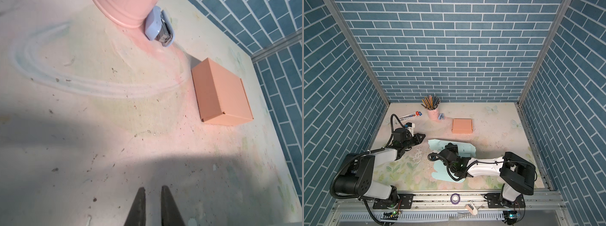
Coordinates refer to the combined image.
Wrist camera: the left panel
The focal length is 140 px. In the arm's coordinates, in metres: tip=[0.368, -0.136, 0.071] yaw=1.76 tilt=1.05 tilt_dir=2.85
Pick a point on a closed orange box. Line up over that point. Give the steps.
Closed orange box: pixel (219, 94)
Where the gripper would land: (110, 188)
Offset right in the picture ≈ 0.169 m
Offset up in the picture ≈ 0.134 m
Picture right, in the arm's axes = (cos(yaw), sin(yaw)) = (cos(1.76), sin(1.76)) = (-0.188, 0.982)
Picture up, in the arm's axes = (-sin(yaw), cos(yaw)) = (-0.982, -0.188)
Move = offset right × picture right + offset up × picture up = 0.169 × (-0.188, 0.982) + 0.134 × (-0.982, -0.188) = (-0.163, 0.141) m
Target = tip + move = (0.368, -0.136) + (-0.163, 0.141) = (0.205, 0.005) m
Length of the move = √((-0.163)² + 0.141²) = 0.216 m
Lined up before the move (within 0.02 m)? 0.216 ≥ 0.02, so no
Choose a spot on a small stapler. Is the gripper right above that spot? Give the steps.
Small stapler: pixel (159, 28)
Where the gripper would land: (110, 188)
Offset right in the picture ≈ 0.041 m
Offset up in the picture ≈ 0.205 m
Picture right, in the arm's axes = (cos(yaw), sin(yaw)) = (cos(1.76), sin(1.76)) = (-0.188, 0.982)
Picture up, in the arm's axes = (-sin(yaw), cos(yaw)) = (-0.982, -0.188)
Move = offset right × picture right + offset up × picture up = 0.041 × (-0.188, 0.982) + 0.205 × (-0.982, -0.188) = (-0.209, 0.002) m
Target = tip + move = (0.368, -0.136) + (-0.209, 0.002) = (0.159, -0.134) m
Length of the move = √((-0.209)² + 0.002²) = 0.209 m
Lined up (within 0.02 m)? 0.209 ≥ 0.02, so no
